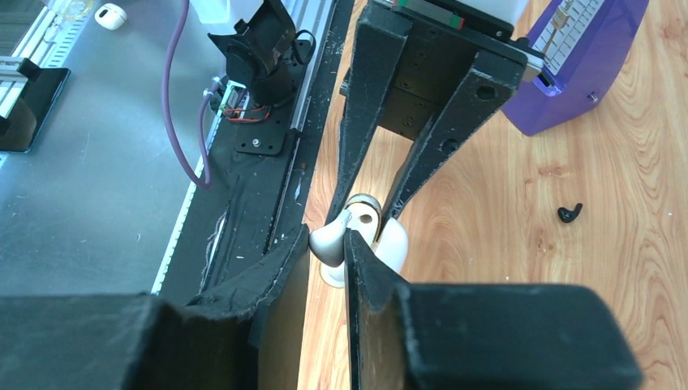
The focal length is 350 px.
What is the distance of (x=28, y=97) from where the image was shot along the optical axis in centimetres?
58.8

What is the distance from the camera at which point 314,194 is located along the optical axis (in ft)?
1.446

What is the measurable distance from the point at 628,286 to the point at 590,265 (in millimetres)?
37

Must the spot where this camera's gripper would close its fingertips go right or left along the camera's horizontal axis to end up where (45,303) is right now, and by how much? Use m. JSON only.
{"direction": "left", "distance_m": 0.023}

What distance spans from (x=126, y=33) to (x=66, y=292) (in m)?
0.452

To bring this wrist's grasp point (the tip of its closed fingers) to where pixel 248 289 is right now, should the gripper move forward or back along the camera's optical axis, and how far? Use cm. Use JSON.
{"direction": "back", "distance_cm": 6.7}

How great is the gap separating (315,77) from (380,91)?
38.4 cm

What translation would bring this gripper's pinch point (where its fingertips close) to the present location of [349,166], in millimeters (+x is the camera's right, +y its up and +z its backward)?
(11, 32, -35)

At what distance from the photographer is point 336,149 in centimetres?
46.2

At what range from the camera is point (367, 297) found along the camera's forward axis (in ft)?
0.245

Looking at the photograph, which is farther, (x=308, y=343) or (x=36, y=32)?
(x=36, y=32)

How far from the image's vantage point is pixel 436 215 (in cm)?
40.4

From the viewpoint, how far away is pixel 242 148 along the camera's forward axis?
1.558ft

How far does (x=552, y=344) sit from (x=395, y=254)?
14.2 centimetres

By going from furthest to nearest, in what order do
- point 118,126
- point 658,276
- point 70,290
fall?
1. point 118,126
2. point 70,290
3. point 658,276

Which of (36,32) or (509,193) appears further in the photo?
(36,32)

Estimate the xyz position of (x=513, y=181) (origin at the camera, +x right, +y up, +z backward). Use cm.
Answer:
(20.2, 1.3, -40.5)

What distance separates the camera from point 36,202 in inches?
19.88

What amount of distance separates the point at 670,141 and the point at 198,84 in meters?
0.626

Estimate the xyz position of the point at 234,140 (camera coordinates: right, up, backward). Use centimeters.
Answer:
(-14.8, 7.4, -48.8)

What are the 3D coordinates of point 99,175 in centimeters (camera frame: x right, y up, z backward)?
(-35.3, 2.6, -50.6)

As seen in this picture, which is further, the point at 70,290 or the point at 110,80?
the point at 110,80

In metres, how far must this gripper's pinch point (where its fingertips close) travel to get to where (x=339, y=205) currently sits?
0.048

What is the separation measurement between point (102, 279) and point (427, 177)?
450 millimetres

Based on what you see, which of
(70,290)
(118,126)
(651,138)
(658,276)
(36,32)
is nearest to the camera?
(658,276)

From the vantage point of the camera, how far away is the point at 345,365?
1.179ft

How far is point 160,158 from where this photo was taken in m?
0.500
